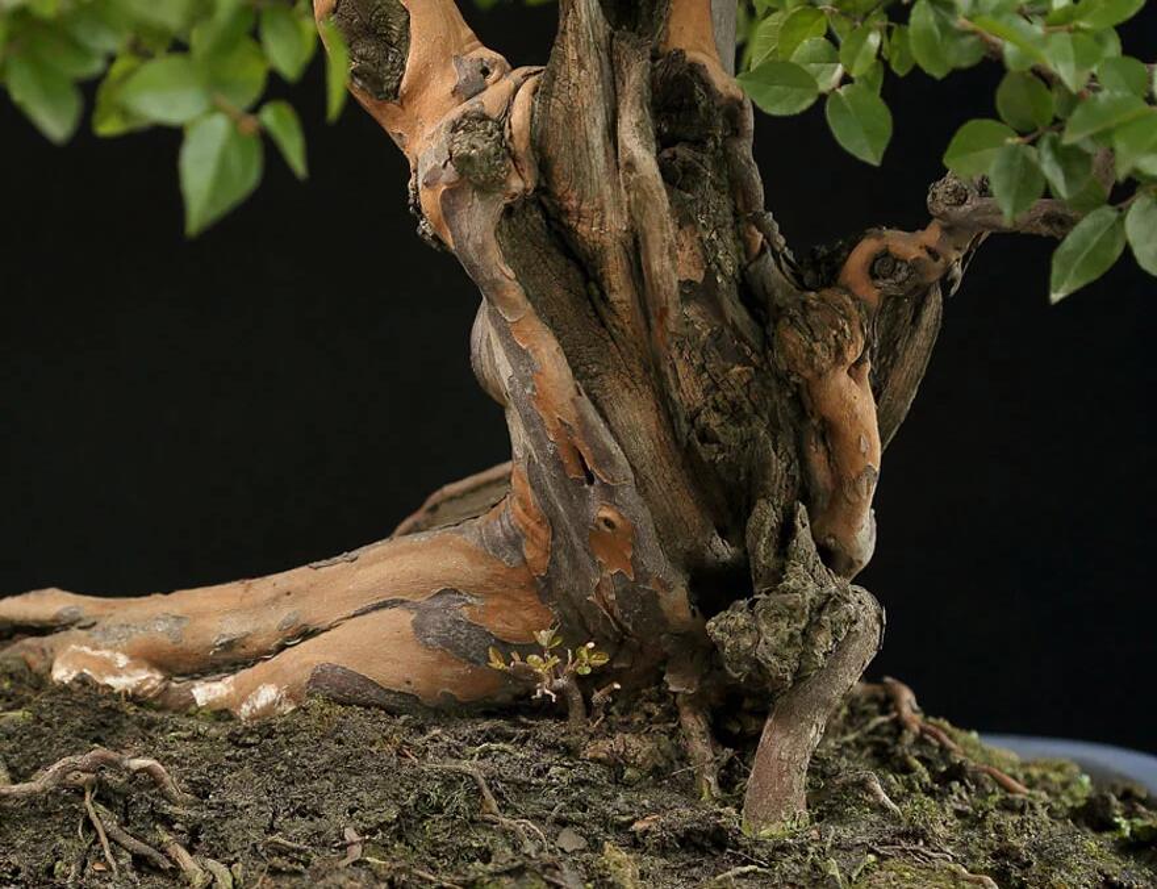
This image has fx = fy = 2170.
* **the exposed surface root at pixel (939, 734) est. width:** 0.004 m.
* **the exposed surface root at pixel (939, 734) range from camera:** 0.487 m.
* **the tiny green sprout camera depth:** 0.441 m.
